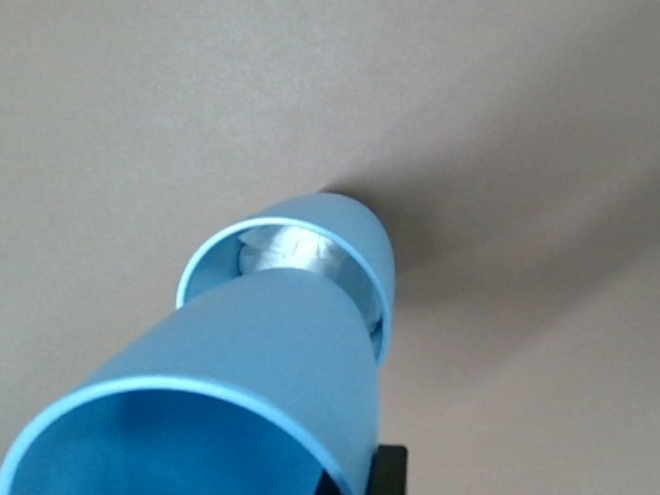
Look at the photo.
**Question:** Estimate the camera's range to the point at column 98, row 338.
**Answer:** 0.381 m

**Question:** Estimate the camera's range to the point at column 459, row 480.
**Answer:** 0.362 m

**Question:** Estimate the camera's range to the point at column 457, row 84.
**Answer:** 0.304 m

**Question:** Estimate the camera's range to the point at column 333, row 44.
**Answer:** 0.311 m

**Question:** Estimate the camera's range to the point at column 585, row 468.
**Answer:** 0.345 m

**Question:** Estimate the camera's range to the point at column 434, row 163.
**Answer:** 0.316 m

